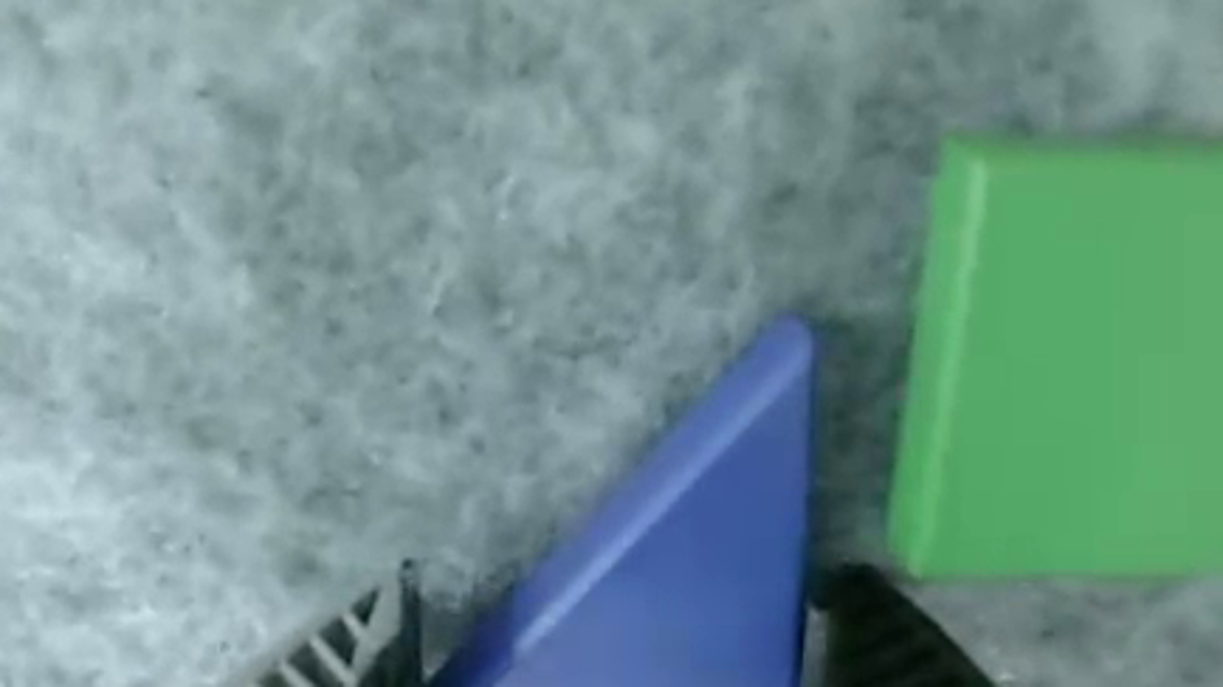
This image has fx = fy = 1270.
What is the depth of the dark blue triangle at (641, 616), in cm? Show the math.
True size: about 2.9 cm
Opposite edges: (487, 609), (805, 625)
Apparent size = sqrt((805 - 487)^2 + (625 - 609)^2) = 318 px
Distance from the camera = focal length * true size / apparent size = 1270 * 2.9 / 318 = 11.6 cm
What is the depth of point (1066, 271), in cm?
10.0
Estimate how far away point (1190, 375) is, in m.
0.103
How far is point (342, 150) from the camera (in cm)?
10.6
